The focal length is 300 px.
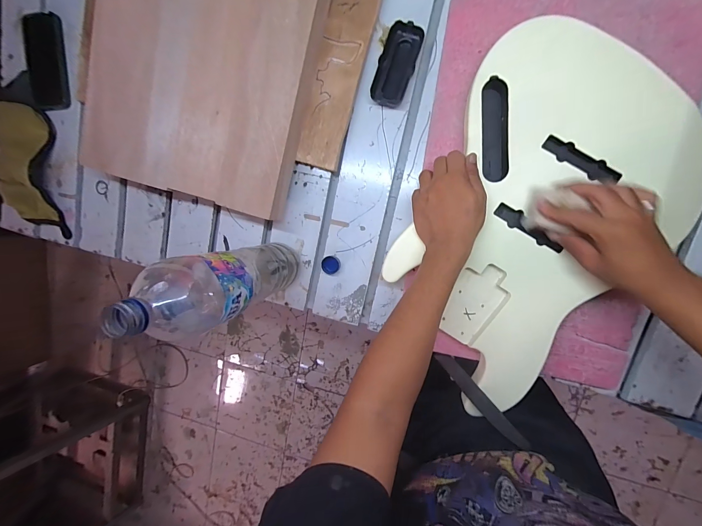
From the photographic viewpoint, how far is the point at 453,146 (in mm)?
457

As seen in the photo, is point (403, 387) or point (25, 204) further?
point (25, 204)

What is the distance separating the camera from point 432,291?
367 millimetres

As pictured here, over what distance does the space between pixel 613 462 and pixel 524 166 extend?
148.2cm

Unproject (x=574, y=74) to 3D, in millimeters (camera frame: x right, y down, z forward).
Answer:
(281, -237, 382)

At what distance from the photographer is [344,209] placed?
515mm

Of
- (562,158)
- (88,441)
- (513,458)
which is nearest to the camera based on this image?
(513,458)

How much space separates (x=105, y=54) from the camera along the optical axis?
464mm

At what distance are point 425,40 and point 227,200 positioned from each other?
15.35 inches

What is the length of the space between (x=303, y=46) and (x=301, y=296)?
389mm

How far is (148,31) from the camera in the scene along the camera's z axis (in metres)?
0.453

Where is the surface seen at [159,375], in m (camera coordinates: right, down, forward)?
(-1.022, 0.599, 1.617)

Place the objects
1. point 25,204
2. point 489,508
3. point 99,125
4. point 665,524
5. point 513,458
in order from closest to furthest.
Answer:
point 489,508, point 513,458, point 99,125, point 25,204, point 665,524

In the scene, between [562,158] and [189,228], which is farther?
[189,228]

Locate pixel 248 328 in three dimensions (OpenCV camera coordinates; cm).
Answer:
(-50.2, 31.8, 148.7)

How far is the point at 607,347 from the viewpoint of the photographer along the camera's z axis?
1.477 ft

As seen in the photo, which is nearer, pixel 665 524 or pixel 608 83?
pixel 608 83

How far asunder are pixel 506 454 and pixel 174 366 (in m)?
1.698

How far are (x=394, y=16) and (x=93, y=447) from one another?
2149 mm

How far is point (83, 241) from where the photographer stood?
62.6cm

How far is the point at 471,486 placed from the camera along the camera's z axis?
0.985 ft

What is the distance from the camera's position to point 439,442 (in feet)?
1.478

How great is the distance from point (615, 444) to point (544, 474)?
1.291 m
